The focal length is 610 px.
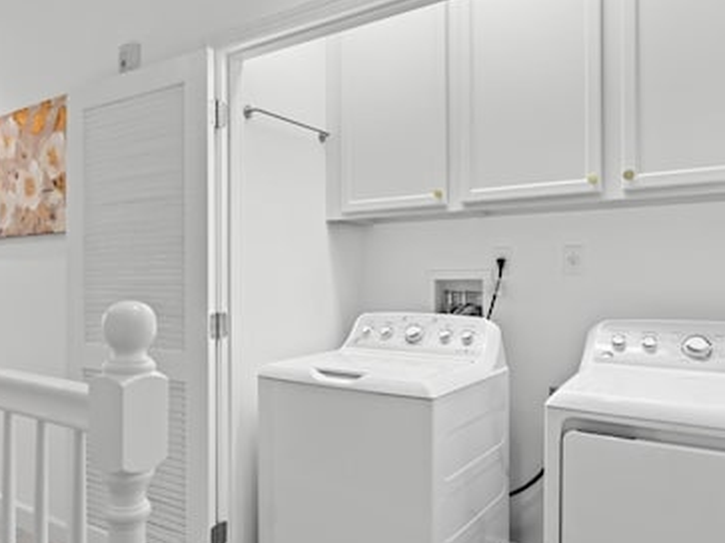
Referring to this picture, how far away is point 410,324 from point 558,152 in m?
0.82

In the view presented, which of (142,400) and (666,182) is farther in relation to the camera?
(666,182)

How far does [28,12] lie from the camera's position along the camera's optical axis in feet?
9.00

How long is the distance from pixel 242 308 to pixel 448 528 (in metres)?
0.96

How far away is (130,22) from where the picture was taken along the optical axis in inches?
91.1

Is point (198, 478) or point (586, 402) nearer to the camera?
point (586, 402)

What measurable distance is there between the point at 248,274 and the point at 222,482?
0.72 m

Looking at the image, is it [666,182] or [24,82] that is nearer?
[666,182]

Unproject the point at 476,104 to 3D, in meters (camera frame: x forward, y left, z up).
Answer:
(2.31, -0.41, 0.61)

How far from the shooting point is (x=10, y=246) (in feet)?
9.43

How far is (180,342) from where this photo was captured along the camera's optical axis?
2043 millimetres

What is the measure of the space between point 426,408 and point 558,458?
35cm

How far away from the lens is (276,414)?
1996 millimetres

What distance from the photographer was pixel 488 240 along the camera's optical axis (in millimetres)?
2531

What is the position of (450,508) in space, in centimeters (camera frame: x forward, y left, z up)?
(182, -25, -69)

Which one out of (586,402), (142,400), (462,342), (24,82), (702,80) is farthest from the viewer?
(24,82)

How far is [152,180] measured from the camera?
2122 mm

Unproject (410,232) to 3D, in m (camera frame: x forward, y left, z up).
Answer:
(2.69, -0.19, 0.17)

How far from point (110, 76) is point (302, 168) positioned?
0.86 metres

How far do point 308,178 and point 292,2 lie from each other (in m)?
0.76

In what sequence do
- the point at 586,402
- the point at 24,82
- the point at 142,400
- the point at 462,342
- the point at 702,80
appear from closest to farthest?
the point at 142,400
the point at 586,402
the point at 702,80
the point at 462,342
the point at 24,82

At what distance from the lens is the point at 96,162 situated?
2292mm

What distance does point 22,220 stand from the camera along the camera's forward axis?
2.76m
